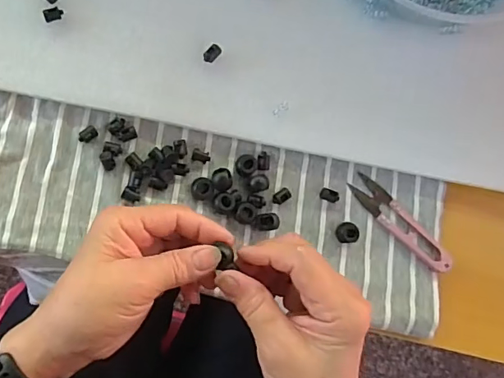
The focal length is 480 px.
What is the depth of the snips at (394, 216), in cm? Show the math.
Endpoints: (357, 175), (450, 269)
Physical span: about 10.8 cm
Span in the image = sqrt((450 - 357)^2 + (269 - 175)^2) = 132 px
Depth = focal length * physical span / span in the image = 480 * 10.8 / 132 = 39.3 cm
